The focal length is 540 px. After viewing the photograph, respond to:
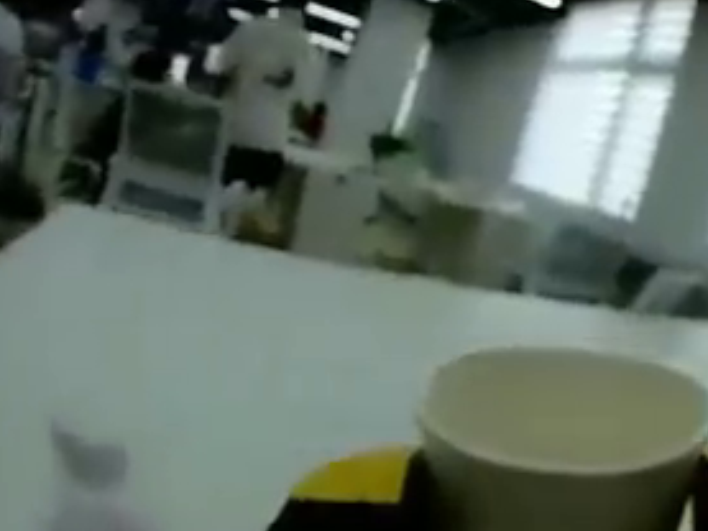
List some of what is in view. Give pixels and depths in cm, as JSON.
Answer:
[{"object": "white table", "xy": [226, 394], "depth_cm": 54.9}]

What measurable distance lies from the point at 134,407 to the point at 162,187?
5.307ft

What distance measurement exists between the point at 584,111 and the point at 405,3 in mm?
2706

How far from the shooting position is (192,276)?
2.796 ft

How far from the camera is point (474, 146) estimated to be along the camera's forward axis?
5.423m

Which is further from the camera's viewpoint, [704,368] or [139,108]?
[139,108]

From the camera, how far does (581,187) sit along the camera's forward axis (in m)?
3.712

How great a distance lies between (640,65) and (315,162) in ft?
7.810

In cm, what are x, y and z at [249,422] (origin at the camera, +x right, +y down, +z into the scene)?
(-11.0, 14.9, 50.9)

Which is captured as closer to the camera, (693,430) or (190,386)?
(693,430)

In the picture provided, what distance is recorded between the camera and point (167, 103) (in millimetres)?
1856

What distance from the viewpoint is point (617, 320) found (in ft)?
4.059

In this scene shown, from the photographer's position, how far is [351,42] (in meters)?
5.646

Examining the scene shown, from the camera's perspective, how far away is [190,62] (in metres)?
3.079

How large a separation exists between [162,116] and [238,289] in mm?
1281

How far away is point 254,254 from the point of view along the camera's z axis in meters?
1.079

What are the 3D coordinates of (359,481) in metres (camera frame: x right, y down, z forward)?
(-0.001, 0.042, 0.102)

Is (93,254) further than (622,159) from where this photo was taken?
No
